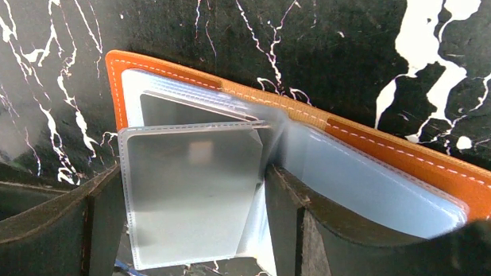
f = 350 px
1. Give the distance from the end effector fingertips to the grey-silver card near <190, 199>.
around 0.5 in
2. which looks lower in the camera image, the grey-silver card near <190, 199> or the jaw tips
the grey-silver card near <190, 199>
